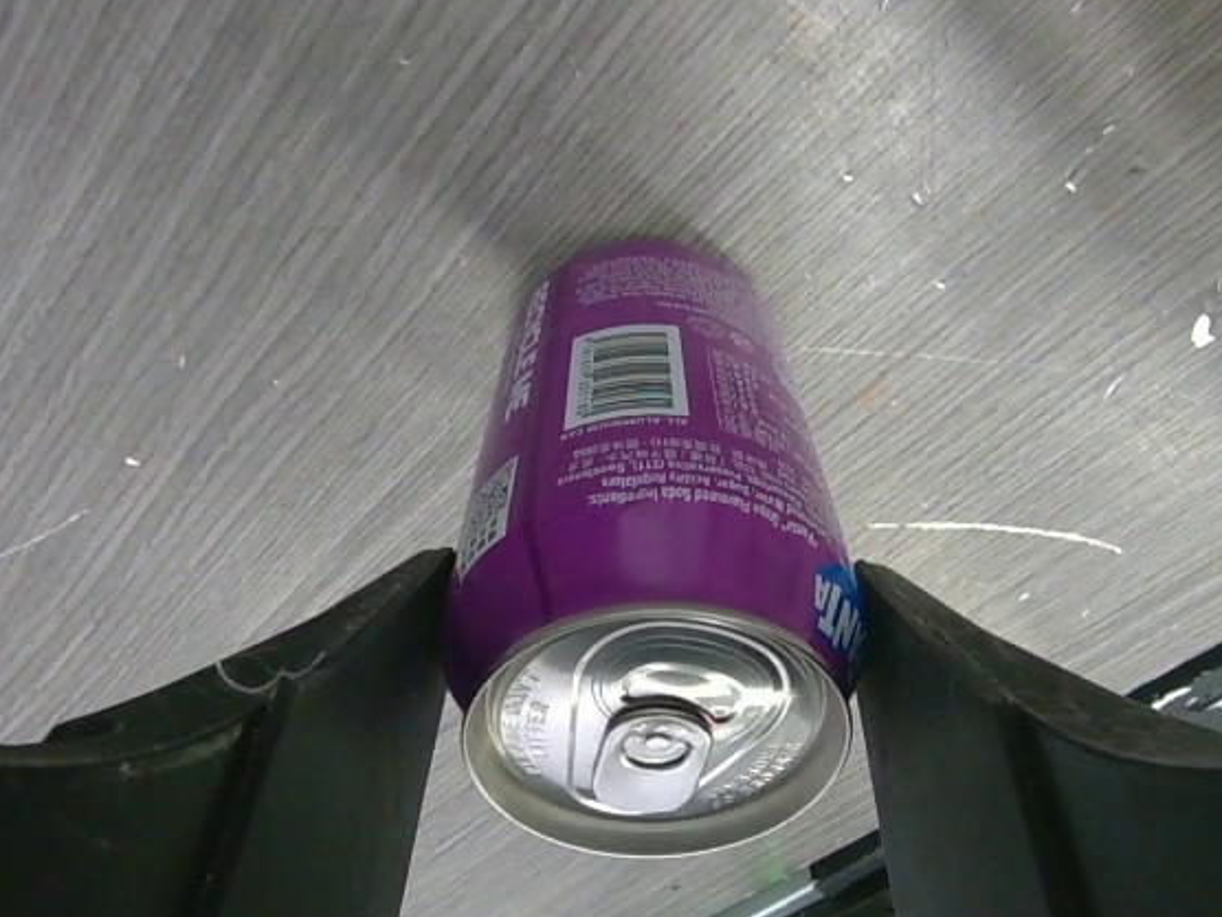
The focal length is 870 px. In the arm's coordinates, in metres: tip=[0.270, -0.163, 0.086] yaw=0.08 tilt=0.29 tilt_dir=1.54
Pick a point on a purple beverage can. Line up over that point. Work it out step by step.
Purple beverage can: at (656, 621)
Where the gripper would land: (650, 569)
Error right in the image: about 0.001 m
Error up in the image: about 0.021 m (measured in the arm's xy plane; from this camera angle, the point appears below the landing spot)
Image right, in the arm's axes = (cos(yaw), sin(yaw)) = (cos(0.08), sin(0.08)) = (0.997, 0.080)
Image up, in the arm's axes = (-sin(yaw), cos(yaw)) = (-0.080, 0.997)
Move = error right * image right + error up * image up = 0.001 * (0.997, 0.080) + 0.021 * (-0.080, 0.997) = (-0.001, 0.021) m
Goal = tip + move = (0.270, -0.163) + (-0.001, 0.021) = (0.269, -0.142) m
Length of the move = sqrt((-0.001)^2 + 0.021^2) = 0.021 m
Lined up to begin with (within 0.02 m)? 0.021 >= 0.02, so no
